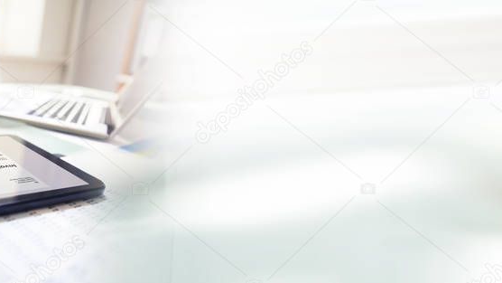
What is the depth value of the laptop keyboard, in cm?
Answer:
roughly 76.3 cm
